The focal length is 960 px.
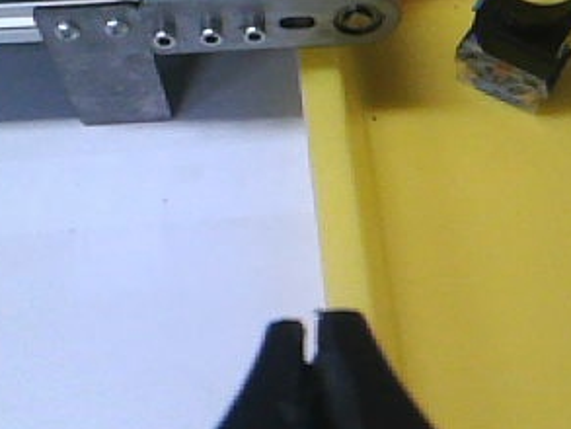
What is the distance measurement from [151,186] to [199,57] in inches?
2.25

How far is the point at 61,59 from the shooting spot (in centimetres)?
31.7

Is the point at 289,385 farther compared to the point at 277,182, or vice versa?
the point at 277,182

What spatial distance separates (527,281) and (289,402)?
24.3 centimetres

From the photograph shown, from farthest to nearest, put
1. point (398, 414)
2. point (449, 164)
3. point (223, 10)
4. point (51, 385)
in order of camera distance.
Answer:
point (449, 164) → point (51, 385) → point (223, 10) → point (398, 414)

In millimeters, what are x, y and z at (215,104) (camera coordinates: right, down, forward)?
(-27, -42, 360)

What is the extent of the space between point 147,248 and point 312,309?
0.202ft

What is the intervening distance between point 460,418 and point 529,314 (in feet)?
0.14

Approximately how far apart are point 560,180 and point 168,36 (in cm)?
14.6

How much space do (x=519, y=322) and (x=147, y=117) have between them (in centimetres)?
15.1

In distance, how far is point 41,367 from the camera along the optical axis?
0.32m

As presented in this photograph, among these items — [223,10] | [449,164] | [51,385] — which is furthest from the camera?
[449,164]

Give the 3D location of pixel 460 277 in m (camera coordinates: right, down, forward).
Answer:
(0.059, 0.021, 0.324)

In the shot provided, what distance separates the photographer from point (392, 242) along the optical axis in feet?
1.08

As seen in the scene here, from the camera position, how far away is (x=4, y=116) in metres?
0.36

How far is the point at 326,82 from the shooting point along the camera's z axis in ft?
1.06

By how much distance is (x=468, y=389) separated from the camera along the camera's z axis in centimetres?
30.8

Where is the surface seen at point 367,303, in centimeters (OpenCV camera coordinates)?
(2.5, 2.6, 29.1)

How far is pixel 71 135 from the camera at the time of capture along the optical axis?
35.6cm

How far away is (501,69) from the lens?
0.33m

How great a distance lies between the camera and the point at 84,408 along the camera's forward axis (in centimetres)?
31.3

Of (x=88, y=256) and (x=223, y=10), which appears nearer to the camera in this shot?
(x=223, y=10)

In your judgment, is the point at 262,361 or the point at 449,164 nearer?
the point at 262,361
